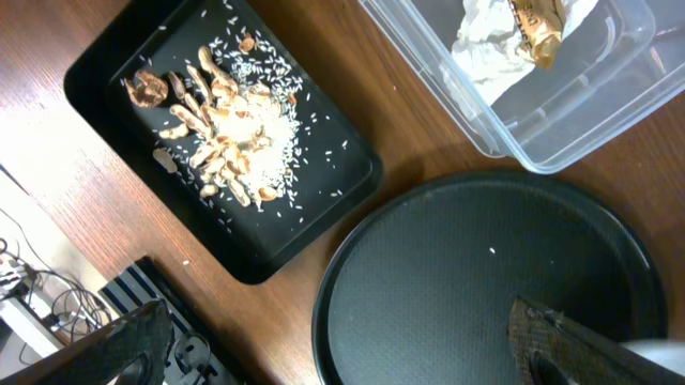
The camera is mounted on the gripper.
With respect to the gripper tips, the lateral displacement of the black tray at pixel [253, 242] is 3.9 in to the left.
Along the tool axis, the gold-brown wrapper at pixel [548, 26] sits beyond the tool tip by 9.5 in.
In the end effector frame, the vertical misalignment between the approach axis and the gold-brown wrapper at pixel [548, 26] is 2.8 in up.
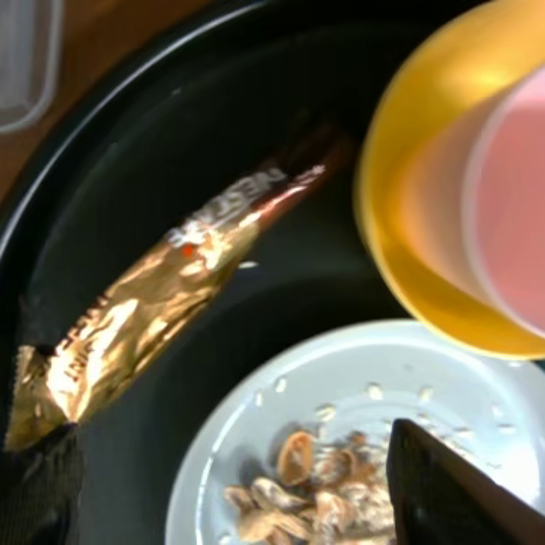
With respect to the gripper tips, the lateral displacement of the gold-brown wrapper at pixel [68, 383] is 2.4 in to the left.
Along the tool axis, the black tray at pixel [176, 126] sits beyond the tool tip by 5.2 in.
In the end effector frame, the vertical misalignment between the approach axis and the yellow bowl at pixel [509, 35] is 2.8 in up.
